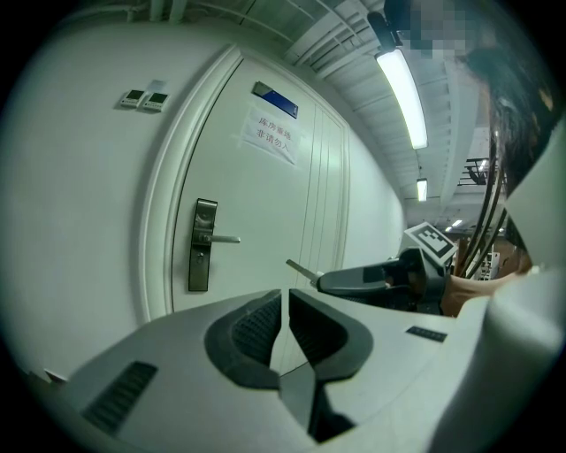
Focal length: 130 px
camera to point <350, 149> distance pls
=> 1027 mm
camera to point <285, 241> distance pls
=> 641 mm
camera to point <306, 220> distance pls
=> 722 mm
camera to point <245, 299> distance pls
=> 84 mm
camera to point <297, 221> distance pls
=> 684 mm
camera to point <203, 302> distance pls
=> 422 mm
